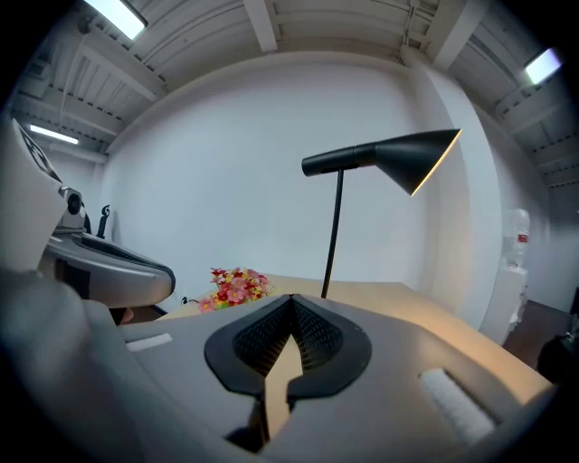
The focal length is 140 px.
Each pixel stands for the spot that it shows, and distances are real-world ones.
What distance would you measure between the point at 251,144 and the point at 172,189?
0.768 metres

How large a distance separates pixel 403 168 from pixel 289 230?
65.2cm

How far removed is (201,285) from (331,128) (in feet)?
4.633

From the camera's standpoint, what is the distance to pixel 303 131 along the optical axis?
0.768m

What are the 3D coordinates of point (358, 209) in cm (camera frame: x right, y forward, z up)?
(38.3, 72.6, 11.7)

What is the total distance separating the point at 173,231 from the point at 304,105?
54.54 inches

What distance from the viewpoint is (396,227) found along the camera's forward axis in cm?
69.1

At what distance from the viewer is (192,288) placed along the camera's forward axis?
878 mm

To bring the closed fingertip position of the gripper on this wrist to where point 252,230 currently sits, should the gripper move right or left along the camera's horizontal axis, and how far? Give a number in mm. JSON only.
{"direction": "left", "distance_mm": 226}

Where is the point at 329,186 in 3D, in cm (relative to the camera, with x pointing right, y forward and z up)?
(22.1, 75.0, 24.8)

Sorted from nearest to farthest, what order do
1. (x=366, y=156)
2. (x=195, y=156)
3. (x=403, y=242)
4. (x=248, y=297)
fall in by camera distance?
1. (x=366, y=156)
2. (x=248, y=297)
3. (x=403, y=242)
4. (x=195, y=156)

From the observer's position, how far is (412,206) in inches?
26.53

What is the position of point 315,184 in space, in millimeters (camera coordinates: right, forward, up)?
(139, 761, 266)

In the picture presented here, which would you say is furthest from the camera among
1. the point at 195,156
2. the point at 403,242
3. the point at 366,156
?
the point at 195,156

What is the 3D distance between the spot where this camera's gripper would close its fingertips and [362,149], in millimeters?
256

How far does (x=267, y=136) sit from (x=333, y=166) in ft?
2.579

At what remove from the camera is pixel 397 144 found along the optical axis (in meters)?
0.161

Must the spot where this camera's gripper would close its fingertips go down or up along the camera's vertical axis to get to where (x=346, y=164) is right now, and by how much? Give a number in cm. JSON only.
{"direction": "up", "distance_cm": 17.6}

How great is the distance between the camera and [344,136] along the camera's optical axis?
73.2 cm

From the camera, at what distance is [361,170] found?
72.2 centimetres

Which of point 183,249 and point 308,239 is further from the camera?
point 183,249

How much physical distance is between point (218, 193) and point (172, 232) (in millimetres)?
547

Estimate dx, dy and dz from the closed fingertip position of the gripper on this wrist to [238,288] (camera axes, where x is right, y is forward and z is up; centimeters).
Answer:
(-9.4, 13.5, -6.1)

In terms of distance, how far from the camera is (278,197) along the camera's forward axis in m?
0.791

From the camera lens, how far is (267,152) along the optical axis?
2.627ft

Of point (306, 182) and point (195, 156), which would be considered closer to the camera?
point (306, 182)

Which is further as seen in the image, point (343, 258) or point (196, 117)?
point (196, 117)
